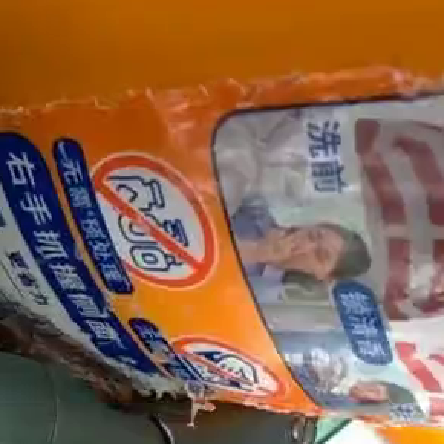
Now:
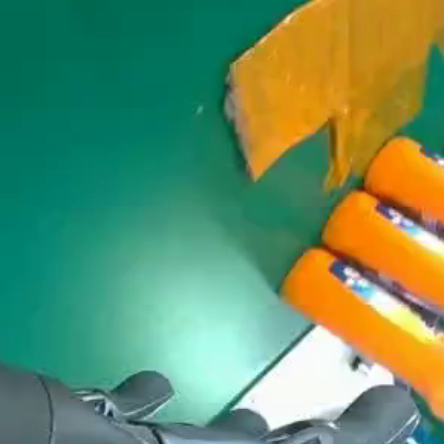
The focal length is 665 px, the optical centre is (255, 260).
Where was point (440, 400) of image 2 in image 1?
out of view
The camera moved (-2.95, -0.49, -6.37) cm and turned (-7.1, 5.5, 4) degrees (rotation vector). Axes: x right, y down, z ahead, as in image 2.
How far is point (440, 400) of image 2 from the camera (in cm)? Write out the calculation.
Same point in image 1: out of view, so can't triangulate
Estimated depth ≈ 72.0 cm
